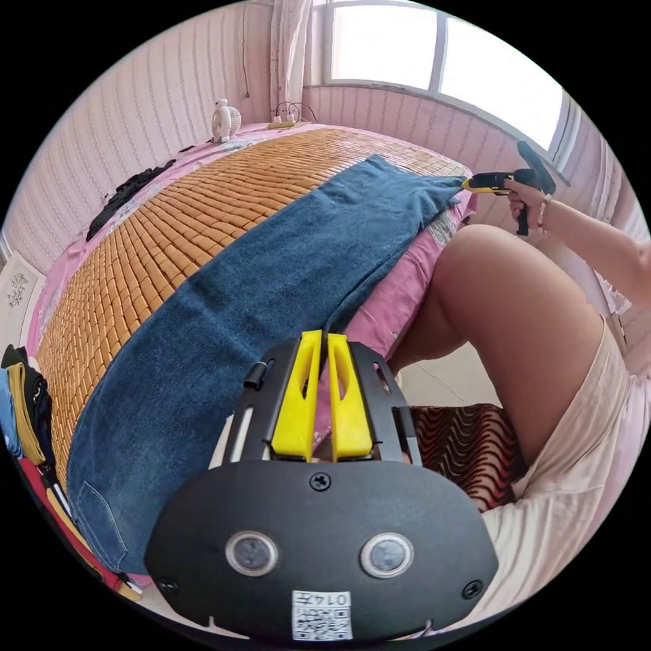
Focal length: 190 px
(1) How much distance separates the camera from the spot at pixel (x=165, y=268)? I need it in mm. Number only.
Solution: 265
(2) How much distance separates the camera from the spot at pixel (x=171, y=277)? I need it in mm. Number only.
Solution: 252
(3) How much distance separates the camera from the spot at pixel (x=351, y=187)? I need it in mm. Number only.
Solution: 352
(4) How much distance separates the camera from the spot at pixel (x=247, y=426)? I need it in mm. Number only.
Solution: 65
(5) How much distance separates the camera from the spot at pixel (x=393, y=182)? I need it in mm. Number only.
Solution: 387
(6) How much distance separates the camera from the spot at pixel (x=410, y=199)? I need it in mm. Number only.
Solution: 343
